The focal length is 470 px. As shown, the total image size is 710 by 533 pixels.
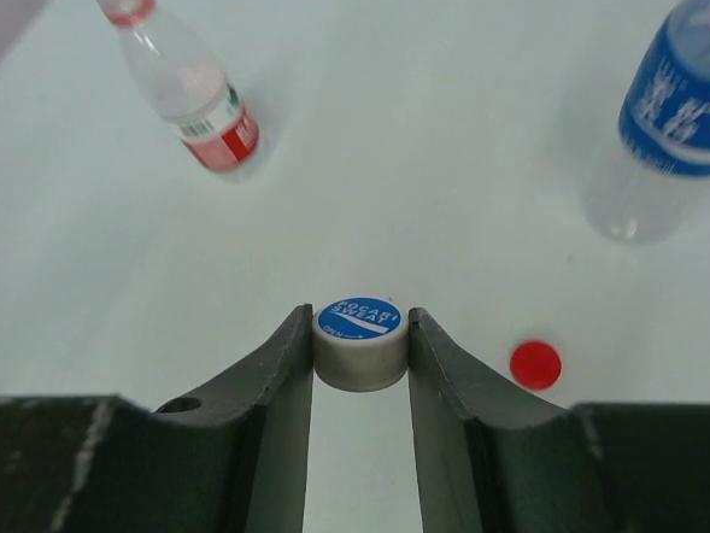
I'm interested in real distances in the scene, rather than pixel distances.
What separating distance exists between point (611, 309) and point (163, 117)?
0.348 metres

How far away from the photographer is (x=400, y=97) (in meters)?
0.418

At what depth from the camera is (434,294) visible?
34.4cm

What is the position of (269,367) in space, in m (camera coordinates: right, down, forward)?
(-0.017, 0.021, 0.097)

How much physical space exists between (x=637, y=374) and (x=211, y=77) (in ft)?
1.163

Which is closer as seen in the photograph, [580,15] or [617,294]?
[617,294]

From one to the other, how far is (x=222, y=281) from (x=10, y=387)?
20.6cm

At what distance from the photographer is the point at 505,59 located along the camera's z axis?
40.7cm

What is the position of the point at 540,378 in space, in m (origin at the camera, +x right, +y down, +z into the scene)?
(0.121, 0.072, 0.303)

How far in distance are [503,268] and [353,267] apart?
0.112 m

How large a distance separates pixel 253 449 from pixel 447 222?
1.023 ft

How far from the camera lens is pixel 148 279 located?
1.342 feet

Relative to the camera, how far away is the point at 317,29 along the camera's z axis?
476 millimetres

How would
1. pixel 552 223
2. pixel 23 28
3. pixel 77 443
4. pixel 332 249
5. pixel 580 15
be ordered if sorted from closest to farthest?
pixel 77 443, pixel 552 223, pixel 332 249, pixel 580 15, pixel 23 28

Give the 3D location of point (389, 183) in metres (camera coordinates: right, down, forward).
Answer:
(0.029, -0.068, 0.387)

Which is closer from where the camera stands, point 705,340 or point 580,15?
point 705,340

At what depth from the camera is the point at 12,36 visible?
0.639m

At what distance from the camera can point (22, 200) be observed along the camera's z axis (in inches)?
19.08

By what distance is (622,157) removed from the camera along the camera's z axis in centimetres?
26.2

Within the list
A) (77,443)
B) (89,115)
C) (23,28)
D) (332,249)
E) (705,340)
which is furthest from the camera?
(23,28)

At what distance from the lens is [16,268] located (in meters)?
0.452

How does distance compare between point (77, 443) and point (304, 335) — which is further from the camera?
point (304, 335)

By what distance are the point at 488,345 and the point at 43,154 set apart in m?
0.492
